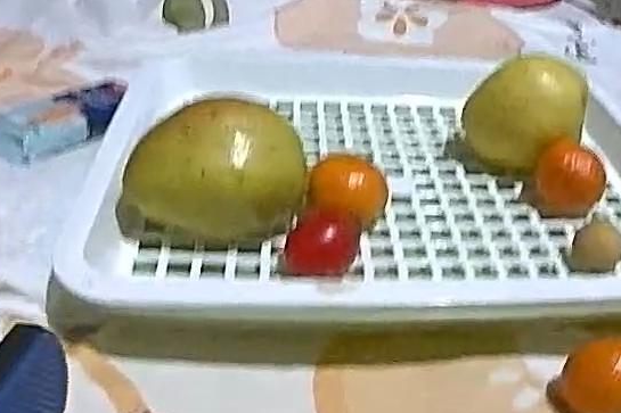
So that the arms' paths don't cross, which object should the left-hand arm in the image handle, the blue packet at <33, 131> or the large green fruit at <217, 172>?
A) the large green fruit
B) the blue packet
B
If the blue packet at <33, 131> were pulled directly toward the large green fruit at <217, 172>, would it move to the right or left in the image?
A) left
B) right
B
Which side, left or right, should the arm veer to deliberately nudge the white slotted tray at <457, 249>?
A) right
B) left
A
